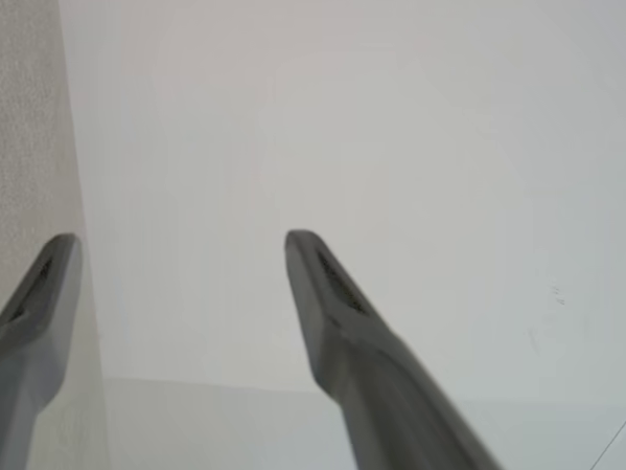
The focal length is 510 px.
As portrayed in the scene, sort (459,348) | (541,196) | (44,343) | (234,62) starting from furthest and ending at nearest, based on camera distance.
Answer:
(459,348), (541,196), (234,62), (44,343)

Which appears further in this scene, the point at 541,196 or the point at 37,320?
the point at 541,196

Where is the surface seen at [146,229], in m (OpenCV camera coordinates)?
(-0.229, -0.004, 0.696)

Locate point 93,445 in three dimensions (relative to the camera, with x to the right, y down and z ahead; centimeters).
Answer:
(-21.3, 20.9, 49.6)

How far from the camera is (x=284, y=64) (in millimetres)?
572

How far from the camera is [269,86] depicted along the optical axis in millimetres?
586

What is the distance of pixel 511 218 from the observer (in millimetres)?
688

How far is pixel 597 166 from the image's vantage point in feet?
2.115

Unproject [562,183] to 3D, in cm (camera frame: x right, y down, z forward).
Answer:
(27.6, -6.1, 65.5)

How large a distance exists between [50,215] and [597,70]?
557 mm

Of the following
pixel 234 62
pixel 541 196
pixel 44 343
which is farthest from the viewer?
pixel 541 196

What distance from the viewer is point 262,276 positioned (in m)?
0.764

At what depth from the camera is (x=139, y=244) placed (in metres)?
0.712

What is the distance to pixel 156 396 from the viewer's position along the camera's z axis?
0.901 metres

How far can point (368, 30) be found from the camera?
55.9 centimetres

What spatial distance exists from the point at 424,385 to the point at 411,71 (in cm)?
56.2

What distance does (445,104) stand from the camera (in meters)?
0.618

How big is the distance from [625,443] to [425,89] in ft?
2.115

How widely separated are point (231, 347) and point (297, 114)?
41.8 centimetres

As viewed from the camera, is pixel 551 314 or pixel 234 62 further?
pixel 551 314

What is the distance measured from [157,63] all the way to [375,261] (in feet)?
1.284

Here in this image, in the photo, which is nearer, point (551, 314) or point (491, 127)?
point (491, 127)

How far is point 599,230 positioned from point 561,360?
21.6 cm
